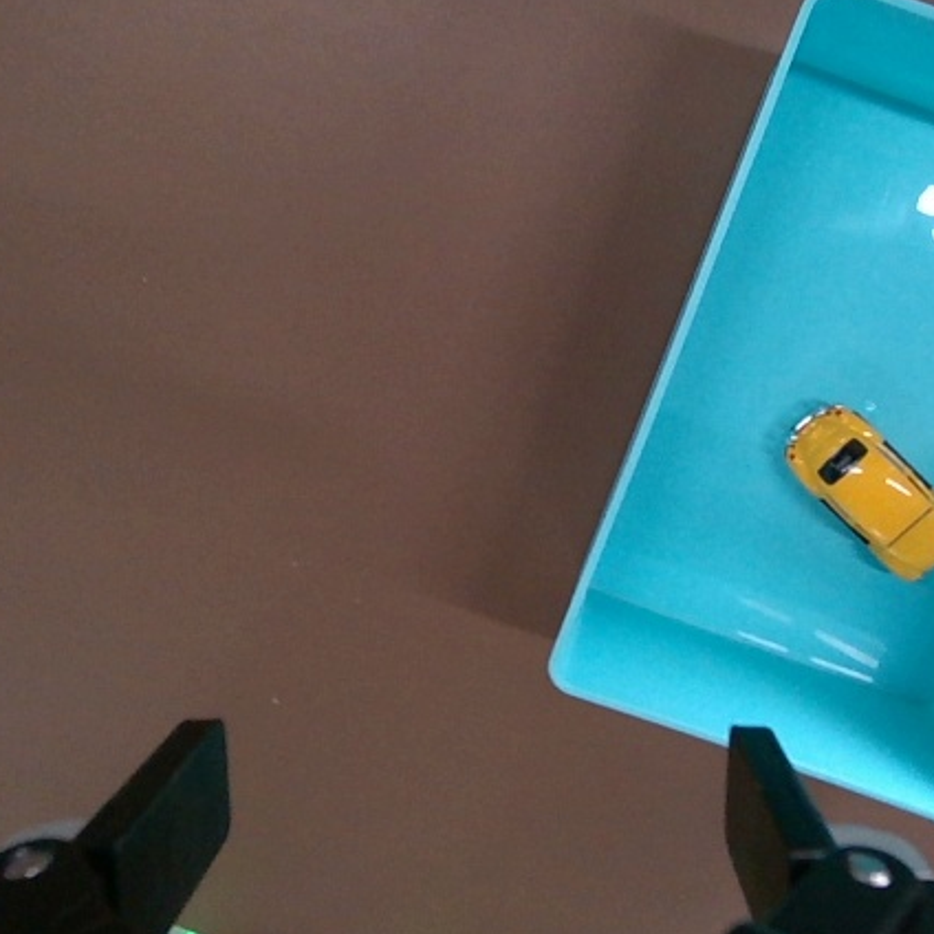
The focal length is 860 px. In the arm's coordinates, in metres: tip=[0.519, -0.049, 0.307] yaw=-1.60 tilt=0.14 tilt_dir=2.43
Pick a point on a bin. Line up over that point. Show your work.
Bin: at (679, 432)
Going straight down, the gripper lands at: (566, 415)
Gap right in the picture ≈ 0.061 m
Gap up in the picture ≈ -0.008 m
Picture right, in the arm's axes = (cos(yaw), sin(yaw)) = (cos(-1.60), sin(-1.60)) = (-0.029, -1.000)
Picture up, in the arm's axes = (-sin(yaw), cos(yaw)) = (1.000, -0.029)
Move = gap right × picture right + gap up × picture up = 0.061 × (-0.029, -1.000) + (-0.008) × (1.000, -0.029) = (-0.010, -0.061) m
Target = tip + move = (0.519, -0.049) + (-0.010, -0.061) = (0.509, -0.110) m
Distance to move = √((-0.010)² + (-0.061)²) = 0.062 m
Lined up before moving (within 0.02 m)? 0.062 ≥ 0.02, so no
